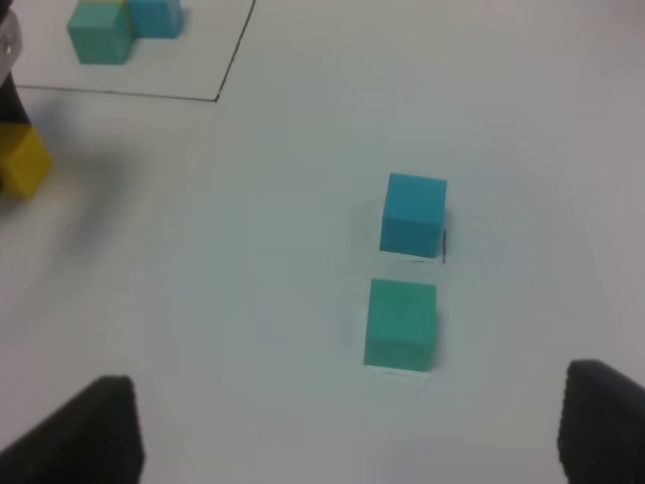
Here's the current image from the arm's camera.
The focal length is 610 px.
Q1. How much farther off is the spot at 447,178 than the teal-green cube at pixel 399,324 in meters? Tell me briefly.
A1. About 0.124 m further away.

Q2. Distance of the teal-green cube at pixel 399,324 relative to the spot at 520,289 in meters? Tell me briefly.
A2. I'd say 0.109 m.

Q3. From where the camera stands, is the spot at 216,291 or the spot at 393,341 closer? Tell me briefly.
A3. the spot at 393,341

